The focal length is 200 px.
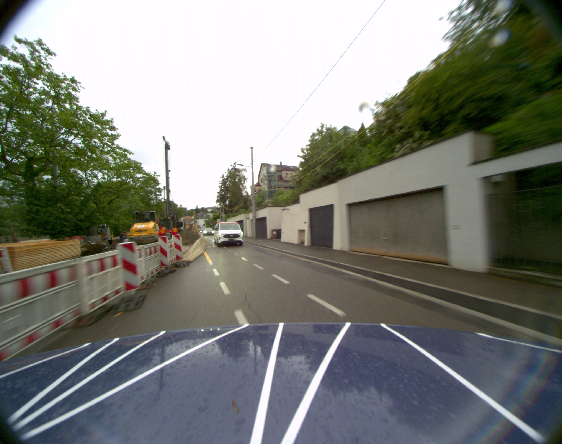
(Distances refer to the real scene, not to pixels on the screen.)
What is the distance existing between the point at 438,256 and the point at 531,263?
1.92 m

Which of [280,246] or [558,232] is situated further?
[280,246]

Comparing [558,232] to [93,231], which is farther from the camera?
[93,231]

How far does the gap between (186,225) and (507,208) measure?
55475 millimetres

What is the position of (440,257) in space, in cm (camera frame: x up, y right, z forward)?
(-96, 455, 566)

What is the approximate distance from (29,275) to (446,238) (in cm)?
1420

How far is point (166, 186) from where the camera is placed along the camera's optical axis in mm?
47043

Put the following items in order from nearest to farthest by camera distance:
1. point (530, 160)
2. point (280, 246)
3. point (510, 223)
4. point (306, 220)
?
point (530, 160) < point (510, 223) < point (306, 220) < point (280, 246)

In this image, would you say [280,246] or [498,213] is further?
[280,246]

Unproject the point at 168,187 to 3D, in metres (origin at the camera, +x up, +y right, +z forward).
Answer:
(8.84, -27.03, 47.11)

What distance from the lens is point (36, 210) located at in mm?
13284

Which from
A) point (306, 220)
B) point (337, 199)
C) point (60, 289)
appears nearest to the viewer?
point (60, 289)

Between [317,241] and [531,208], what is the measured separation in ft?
27.3

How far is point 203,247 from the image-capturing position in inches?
530

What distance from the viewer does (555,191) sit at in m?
4.55

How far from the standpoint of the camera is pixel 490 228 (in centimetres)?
468

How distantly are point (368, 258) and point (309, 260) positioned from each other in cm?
241

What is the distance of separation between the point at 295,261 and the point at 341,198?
3.75 m

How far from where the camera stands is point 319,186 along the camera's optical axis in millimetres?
24163

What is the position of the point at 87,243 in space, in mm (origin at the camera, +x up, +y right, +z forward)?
(-1266, -12927, 13093)

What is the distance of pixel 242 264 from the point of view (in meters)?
8.47

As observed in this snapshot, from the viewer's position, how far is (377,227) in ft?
25.7

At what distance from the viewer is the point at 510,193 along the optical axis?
521cm
